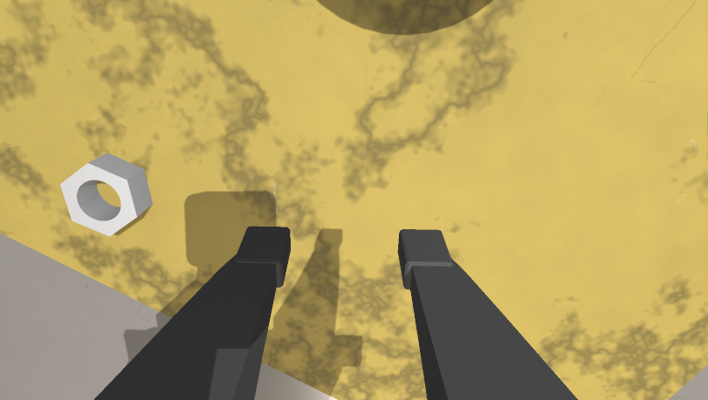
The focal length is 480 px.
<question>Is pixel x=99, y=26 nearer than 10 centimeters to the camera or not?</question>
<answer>No</answer>
